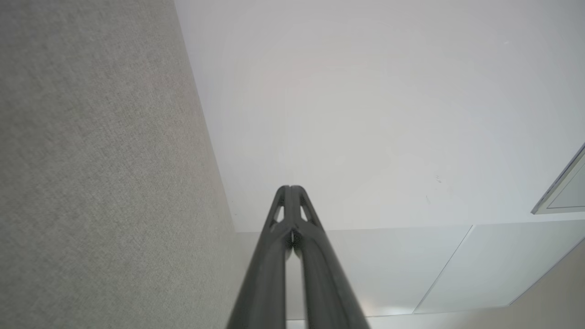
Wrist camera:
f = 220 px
I want the one farther from the camera, point (172, 106) or point (67, 185).
[1] point (67, 185) [2] point (172, 106)
-> 2
Calculate the distance from point (126, 17) to point (172, 106).
[1] 0.106 metres [2] 0.188 metres
-> 1
If you stretched a string from point (44, 67) straight to point (67, 185), how long would it be?
[1] 0.254 metres [2] 0.078 metres [3] 0.461 metres [4] 0.140 metres
-> 2
Distance of point (126, 17) from the lens?
[1] 0.316 metres [2] 0.209 metres
-> 2
How much larger is the depth of point (187, 137) than that of point (44, 67)?
[1] 0.195 metres [2] 0.058 metres [3] 0.106 metres
-> 1
I need to know if point (88, 85) is closer than 0.3 metres to the camera.
[1] Yes [2] No
-> 1
Need depth of point (71, 251) from the camera.
[1] 0.104 metres [2] 0.211 metres [3] 0.148 metres [4] 0.301 metres
-> 3
What is the true 3D distance from point (88, 85) to point (187, 137)?
[1] 0.082 metres [2] 0.164 metres [3] 0.116 metres
-> 2
